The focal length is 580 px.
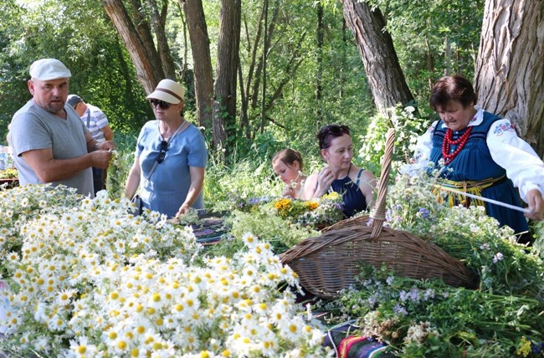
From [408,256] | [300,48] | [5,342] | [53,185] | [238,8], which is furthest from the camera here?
[300,48]

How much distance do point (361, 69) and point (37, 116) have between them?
525 inches

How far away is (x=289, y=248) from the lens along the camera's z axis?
2199mm

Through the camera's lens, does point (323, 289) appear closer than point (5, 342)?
No

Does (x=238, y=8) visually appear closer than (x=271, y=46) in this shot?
Yes

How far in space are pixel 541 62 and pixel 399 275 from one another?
8.24 feet

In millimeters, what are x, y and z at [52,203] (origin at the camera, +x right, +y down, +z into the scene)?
(-1038, 117, 2730)

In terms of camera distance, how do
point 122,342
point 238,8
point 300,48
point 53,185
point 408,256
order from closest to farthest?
point 122,342
point 408,256
point 53,185
point 238,8
point 300,48

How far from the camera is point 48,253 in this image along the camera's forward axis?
1854 mm

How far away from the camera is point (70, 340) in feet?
4.68

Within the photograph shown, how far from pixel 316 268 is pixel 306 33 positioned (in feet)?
61.0

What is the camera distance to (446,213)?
227cm

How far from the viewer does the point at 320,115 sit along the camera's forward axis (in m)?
17.2

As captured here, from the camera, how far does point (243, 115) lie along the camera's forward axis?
1122cm

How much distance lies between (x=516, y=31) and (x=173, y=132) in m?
2.31

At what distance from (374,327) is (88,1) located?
584 inches

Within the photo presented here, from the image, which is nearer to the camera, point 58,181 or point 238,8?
point 58,181

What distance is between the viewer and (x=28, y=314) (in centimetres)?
158

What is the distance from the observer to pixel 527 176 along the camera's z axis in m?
2.60

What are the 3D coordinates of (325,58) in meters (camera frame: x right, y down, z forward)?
(1.63, -3.63, 17.47)

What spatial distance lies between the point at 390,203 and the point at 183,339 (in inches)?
52.2

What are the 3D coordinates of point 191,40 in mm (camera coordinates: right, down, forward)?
(-1325, -2272, 9477)

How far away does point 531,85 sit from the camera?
377 centimetres
